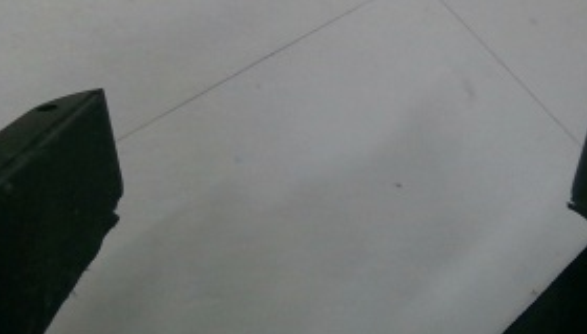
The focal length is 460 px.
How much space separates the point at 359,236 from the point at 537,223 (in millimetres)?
55

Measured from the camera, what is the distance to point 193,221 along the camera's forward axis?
0.401 ft

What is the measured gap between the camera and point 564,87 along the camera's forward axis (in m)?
0.153

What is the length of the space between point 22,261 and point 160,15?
0.354ft

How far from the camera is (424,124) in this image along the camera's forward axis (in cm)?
14.1

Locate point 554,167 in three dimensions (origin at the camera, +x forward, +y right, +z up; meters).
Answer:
(0.141, 0.084, 0.000)

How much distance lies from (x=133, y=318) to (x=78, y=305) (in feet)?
0.043

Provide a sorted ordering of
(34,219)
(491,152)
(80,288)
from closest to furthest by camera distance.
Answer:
(34,219) < (80,288) < (491,152)

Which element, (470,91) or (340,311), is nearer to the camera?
(340,311)

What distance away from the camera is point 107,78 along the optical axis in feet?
0.442

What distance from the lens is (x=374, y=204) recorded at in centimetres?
12.9

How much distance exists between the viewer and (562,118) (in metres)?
0.148

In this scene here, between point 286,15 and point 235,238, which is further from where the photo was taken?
point 286,15

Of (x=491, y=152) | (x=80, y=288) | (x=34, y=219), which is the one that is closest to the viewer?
(x=34, y=219)

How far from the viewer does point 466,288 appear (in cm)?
12.3

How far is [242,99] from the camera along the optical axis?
13.7 cm

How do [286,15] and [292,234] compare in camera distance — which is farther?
[286,15]

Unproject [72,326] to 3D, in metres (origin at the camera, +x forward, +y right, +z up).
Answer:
(0.110, -0.051, -0.037)

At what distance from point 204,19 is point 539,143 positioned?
0.381 ft

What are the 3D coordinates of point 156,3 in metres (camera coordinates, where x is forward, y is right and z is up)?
(0.147, -0.044, 0.053)

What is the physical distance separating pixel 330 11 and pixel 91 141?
10.7 centimetres

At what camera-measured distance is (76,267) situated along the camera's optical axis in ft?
0.219

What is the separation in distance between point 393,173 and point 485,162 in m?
0.031
